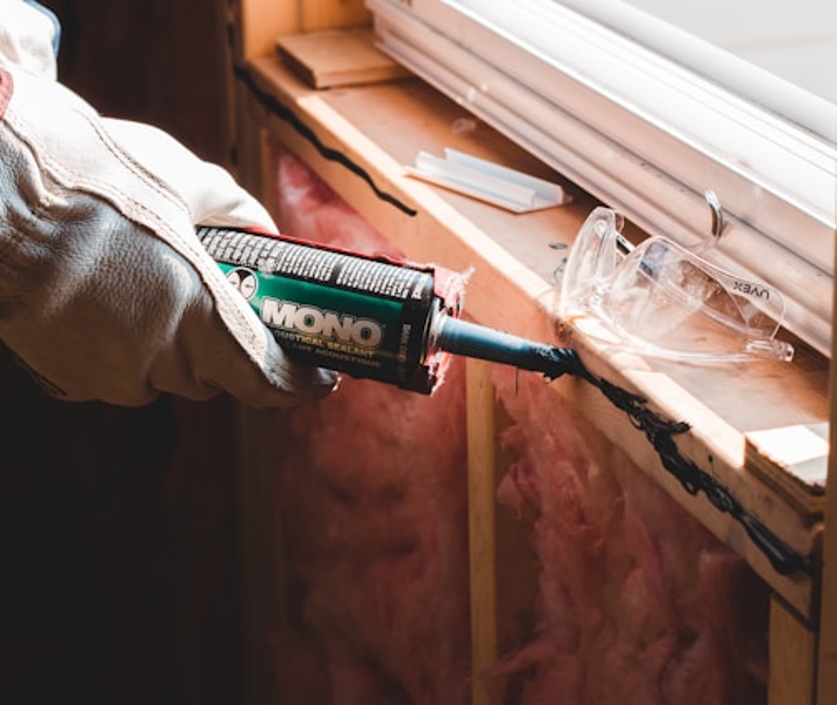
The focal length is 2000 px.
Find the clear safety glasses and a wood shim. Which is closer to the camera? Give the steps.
Clear safety glasses: at (668, 298), depth ~ 94.0 cm
Wood shim: at (338, 59), depth ~ 132.2 cm
Comparison: 94.0 < 132.2
Closer: clear safety glasses
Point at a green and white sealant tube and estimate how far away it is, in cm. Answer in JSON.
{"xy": [365, 311], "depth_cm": 93.4}
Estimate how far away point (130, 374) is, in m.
0.95
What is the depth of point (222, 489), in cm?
164.3
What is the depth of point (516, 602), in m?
1.09
